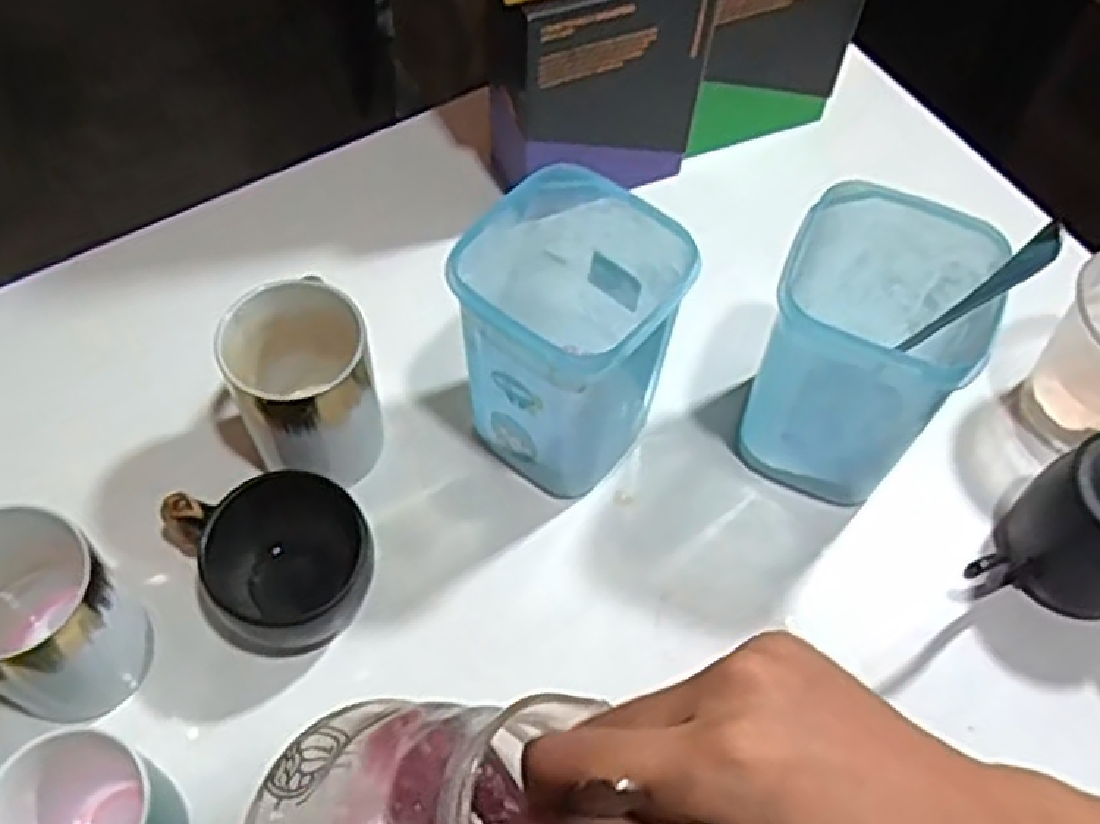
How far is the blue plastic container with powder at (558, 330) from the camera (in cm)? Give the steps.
Edges: (630, 192), (486, 447)
True size across the line of sight: about 15.3 cm
Size in pixels = sqrt((630 - 486)^2 + (447 - 192)^2) = 293 px
Focal length: about 1020 px
Depth = focal length * true size / size in pixels = 1020 * 15.3 / 293 = 53.3 cm
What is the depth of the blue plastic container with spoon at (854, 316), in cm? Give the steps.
Edges: (924, 199), (823, 501)
True size across the line of sight: about 16.8 cm
Size in pixels = sqrt((924 - 823)^2 + (501 - 199)^2) = 318 px
Depth = focal length * true size / size in pixels = 1020 * 16.8 / 318 = 53.9 cm
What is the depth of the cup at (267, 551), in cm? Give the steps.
Edges: (164, 538), (372, 538)
True size across the line of sight: about 10.6 cm
Size in pixels = 372 - 164 = 208 px
Depth = focal length * true size / size in pixels = 1020 * 10.6 / 208 = 52.0 cm
